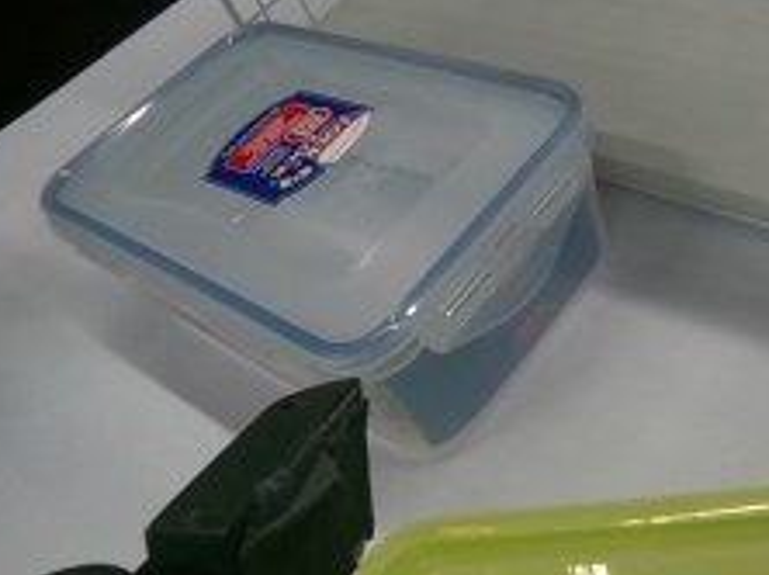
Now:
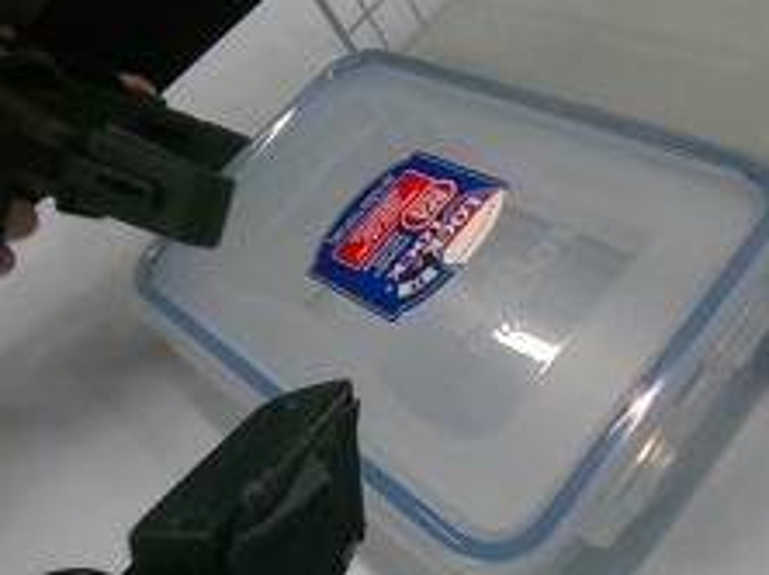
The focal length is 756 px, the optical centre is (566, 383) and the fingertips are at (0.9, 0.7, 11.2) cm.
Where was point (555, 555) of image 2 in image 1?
[397, 352]
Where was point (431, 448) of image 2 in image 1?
[298, 290]
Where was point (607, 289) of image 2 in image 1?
[443, 176]
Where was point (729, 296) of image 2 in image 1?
[536, 172]
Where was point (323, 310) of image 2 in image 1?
[215, 204]
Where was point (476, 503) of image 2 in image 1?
[332, 321]
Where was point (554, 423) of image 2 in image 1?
[395, 265]
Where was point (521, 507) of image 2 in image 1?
[368, 321]
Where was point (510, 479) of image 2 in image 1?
[360, 305]
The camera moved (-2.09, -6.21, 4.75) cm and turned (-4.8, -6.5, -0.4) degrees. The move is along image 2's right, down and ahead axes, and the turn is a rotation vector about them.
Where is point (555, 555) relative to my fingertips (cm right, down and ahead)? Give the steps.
Same point in image 1: (397, 352)
Lens distortion: small
With the camera's turn undone = (397, 352) rotated by (4.8, 6.5, 0.4) degrees = (485, 288)
Shift in y = 288 − 555 = -267 px
Pixels from centre = 288 − 383 = -95 px
Depth = (focal length × move down − pixels from centre × move ahead) ÷ shift = (756 × (-6.21) − (-95) × 4.75) ÷ (-267) = (-4694.76 − (-451.25)) ÷ (-267) = -4243.51 ÷ (-267) = 15.9 cm
Right of the camera = (x − centre x) × depth ÷ focal length = (555 − 566) × 15.9 ÷ 756 = -0.2 cm
Down from the camera = (y − centre y) × depth ÷ focal length = (555 − 383) × 15.9 ÷ 756 = 3.6 cm
Offset = (right, down, depth) − fingertips = (-0.2, 3.6, 15.9) − (0.9, 0.7, 11.2) = (-1.1, 2.9, 4.7) cm
Is that point where the fingertips would close? no
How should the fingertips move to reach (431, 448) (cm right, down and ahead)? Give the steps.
Same point in image 1: (298, 290)
Lens distortion: small
With the camera's turn undone = (298, 290) rotated by (4.8, 6.5, 0.4) degrees = (389, 227)
Shift in y = 227 − 448 = -221 px
Pixels from centre = 227 − 383 = -156 px
Depth = (focal length × move down − pixels from centre × move ahead) ÷ shift = (756 × (-6.21) − (-156) × 4.75) ÷ (-221) = (-4694.76 − (-741)) ÷ (-221) = -3953.76 ÷ (-221) = 17.9 cm
Right of the camera = (x − centre x) × depth ÷ focal length = (431 − 566) × 17.9 ÷ 756 = -3.2 cm
Down from the camera = (y − centre y) × depth ÷ focal length = (448 − 383) × 17.9 ÷ 756 = 1.5 cm
Offset = (right, down, depth) − fingertips = (-3.2, 1.5, 17.9) − (0.9, 0.7, 11.2) = (-4.1, 0.8, 6.7) cm
Is that point where the fingertips would close? no
